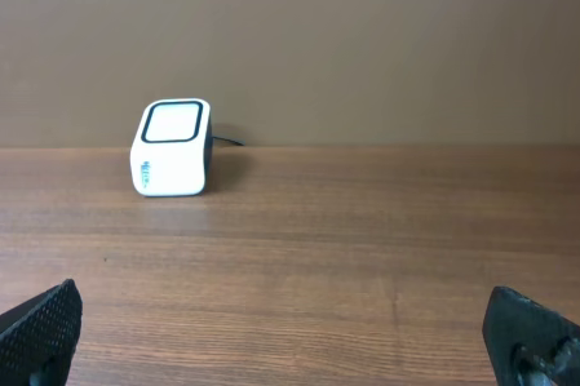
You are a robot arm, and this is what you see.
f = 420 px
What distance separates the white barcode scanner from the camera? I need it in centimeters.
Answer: 50 cm.
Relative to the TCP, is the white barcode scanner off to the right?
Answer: No.
